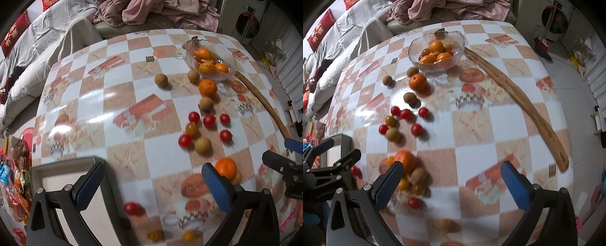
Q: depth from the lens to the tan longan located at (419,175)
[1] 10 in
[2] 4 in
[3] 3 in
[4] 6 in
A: [4] 6 in
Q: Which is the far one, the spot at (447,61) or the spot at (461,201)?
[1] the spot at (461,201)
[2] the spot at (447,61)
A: [2] the spot at (447,61)
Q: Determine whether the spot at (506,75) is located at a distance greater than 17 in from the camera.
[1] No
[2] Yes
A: [1] No
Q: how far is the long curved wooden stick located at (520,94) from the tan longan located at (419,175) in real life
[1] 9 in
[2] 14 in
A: [1] 9 in
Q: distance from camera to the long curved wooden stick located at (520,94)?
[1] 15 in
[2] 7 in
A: [2] 7 in
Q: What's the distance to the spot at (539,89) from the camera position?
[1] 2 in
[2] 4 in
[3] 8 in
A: [3] 8 in
